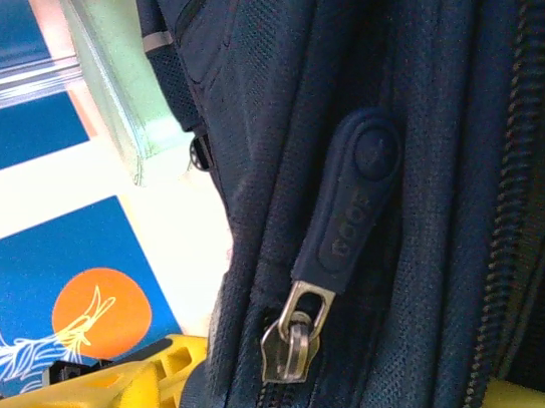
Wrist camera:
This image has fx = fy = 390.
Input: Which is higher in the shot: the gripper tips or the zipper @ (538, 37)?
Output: The zipper @ (538, 37)
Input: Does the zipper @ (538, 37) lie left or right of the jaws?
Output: Right
